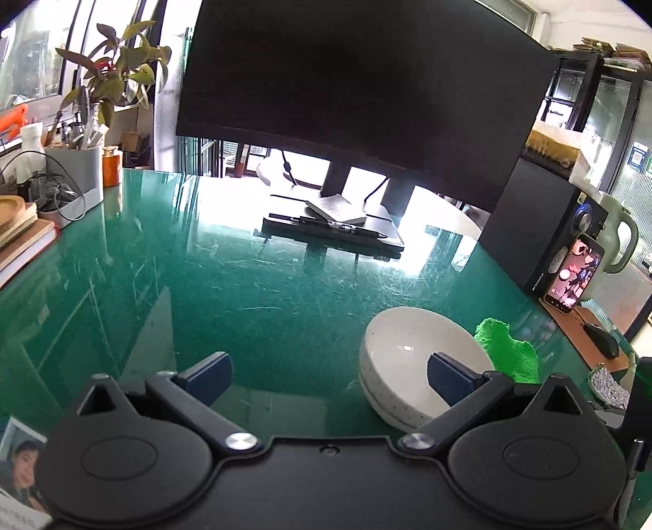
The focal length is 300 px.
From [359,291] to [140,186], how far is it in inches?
16.28

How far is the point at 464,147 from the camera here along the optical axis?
0.406 metres

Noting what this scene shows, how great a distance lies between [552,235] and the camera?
442mm

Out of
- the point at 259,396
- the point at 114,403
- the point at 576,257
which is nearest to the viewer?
the point at 114,403

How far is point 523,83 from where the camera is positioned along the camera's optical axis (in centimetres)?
32.9

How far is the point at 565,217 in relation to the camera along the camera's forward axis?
0.416 meters

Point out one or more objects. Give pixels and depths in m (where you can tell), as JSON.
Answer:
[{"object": "large dark monitor", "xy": [359, 94], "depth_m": 0.356}, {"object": "green glass desk", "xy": [245, 302]}]

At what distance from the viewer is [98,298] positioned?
8.75 inches

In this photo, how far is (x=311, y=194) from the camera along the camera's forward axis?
532mm

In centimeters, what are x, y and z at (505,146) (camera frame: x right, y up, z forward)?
(28.4, 22.0, 40.0)

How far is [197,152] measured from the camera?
1.855m

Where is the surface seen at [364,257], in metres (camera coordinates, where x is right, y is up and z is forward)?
(0.047, 0.034, 0.422)

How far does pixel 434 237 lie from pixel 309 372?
45.0cm

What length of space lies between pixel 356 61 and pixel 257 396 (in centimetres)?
40.4

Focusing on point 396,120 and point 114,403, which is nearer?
point 114,403

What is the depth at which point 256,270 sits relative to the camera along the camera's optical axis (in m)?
0.328

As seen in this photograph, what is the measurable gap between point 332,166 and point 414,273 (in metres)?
0.231

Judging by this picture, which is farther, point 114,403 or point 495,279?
point 495,279
